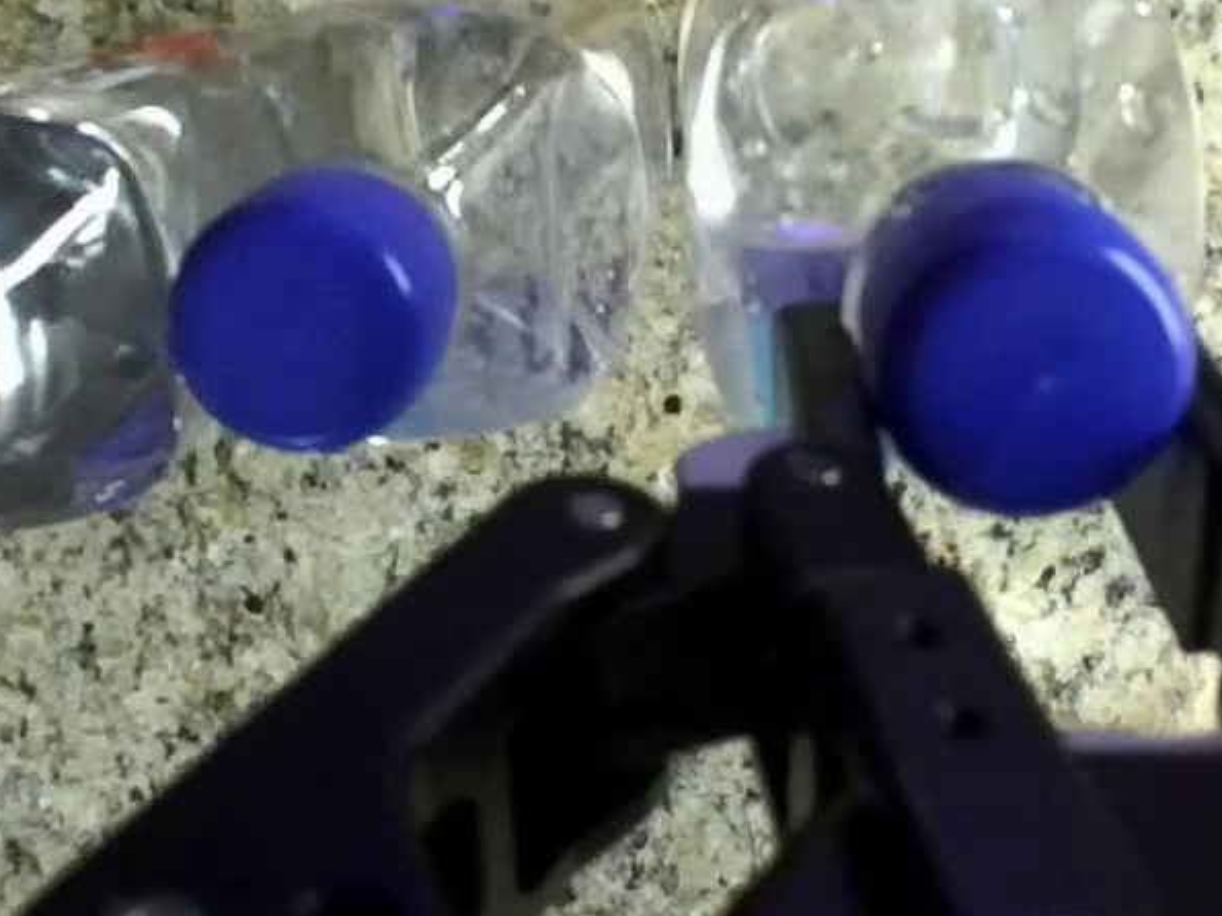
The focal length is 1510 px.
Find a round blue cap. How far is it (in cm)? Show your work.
Location: (313, 290)
Endpoints: (173, 309), (454, 309)
Span in pixels = 454 - 173 = 281 px
Physical span ≈ 3.0 cm
Distance from the camera = focal length * physical span / span in pixels = 1510 * 3.0 / 281 = 16.1 cm
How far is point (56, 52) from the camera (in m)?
0.34
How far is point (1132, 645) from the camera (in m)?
0.37
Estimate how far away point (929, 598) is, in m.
0.10
